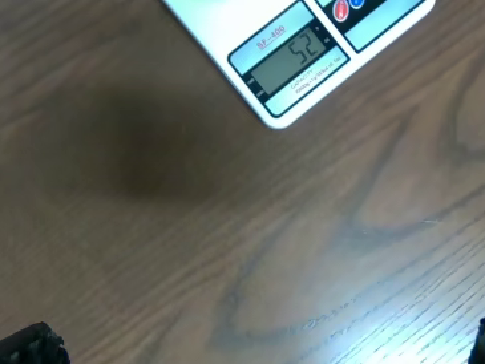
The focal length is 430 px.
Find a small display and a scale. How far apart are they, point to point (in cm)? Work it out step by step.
Small display: pixel (302, 49), depth: about 29.7 cm
Scale: pixel (290, 21), depth: about 29.7 cm
Offset across the image: about 2.1 cm
Depth offset = 29.7 - 29.7 = 0.0 cm
Total distance = sqrt(offset across the image^2 + depth offset^2) = sqrt(2.1^2 + 0.0^2) = 2.1 cm
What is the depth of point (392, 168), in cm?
30.6
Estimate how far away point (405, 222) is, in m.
0.302
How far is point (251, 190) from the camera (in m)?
0.309
